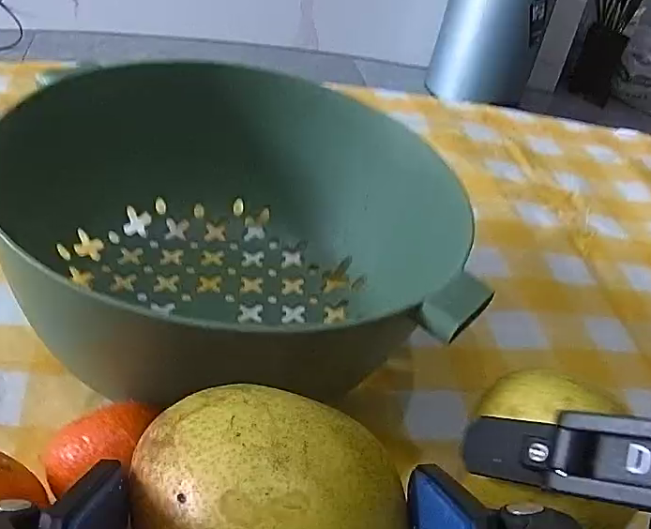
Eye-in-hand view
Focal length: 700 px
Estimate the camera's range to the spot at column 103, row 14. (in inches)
61.1
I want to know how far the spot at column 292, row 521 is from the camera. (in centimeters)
11.9
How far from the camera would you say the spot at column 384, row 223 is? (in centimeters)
33.0
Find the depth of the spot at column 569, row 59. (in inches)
75.7
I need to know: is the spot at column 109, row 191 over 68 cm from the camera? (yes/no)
no
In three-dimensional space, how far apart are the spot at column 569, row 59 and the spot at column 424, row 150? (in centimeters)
183.3
